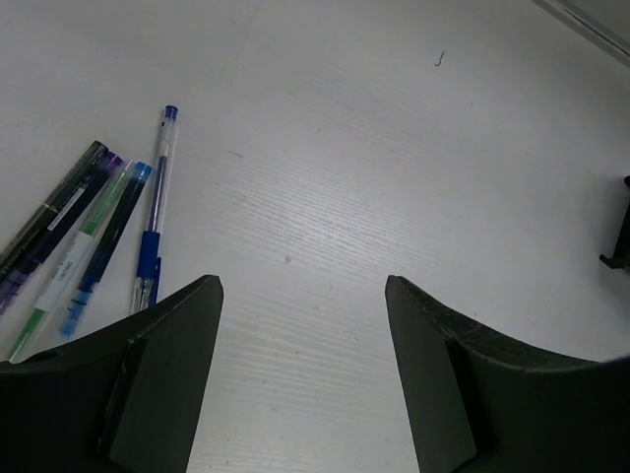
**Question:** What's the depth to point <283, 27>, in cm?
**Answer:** 29

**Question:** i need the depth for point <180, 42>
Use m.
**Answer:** 0.26

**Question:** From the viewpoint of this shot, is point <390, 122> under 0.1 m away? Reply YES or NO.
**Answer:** NO

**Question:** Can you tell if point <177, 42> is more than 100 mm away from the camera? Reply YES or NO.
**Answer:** YES

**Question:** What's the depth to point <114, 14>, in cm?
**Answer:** 25

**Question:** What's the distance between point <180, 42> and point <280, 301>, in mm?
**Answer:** 191

